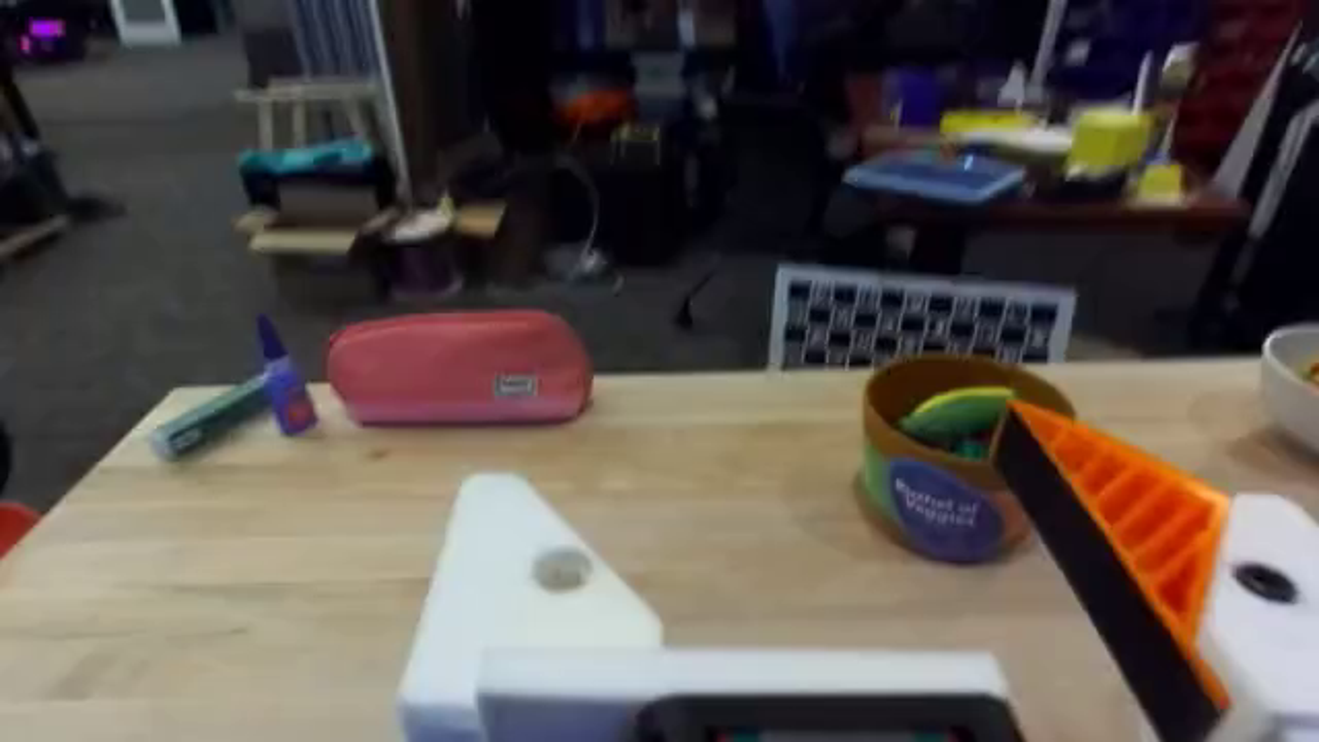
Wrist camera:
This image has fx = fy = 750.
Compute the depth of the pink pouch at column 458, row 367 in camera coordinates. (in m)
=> ~0.667 m
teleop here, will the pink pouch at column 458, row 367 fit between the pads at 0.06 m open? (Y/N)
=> N
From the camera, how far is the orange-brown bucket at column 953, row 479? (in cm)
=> ~47.4 cm
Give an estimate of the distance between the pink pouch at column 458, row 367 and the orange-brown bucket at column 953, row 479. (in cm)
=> ~41.7 cm
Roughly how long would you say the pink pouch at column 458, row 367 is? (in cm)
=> ~24.2 cm
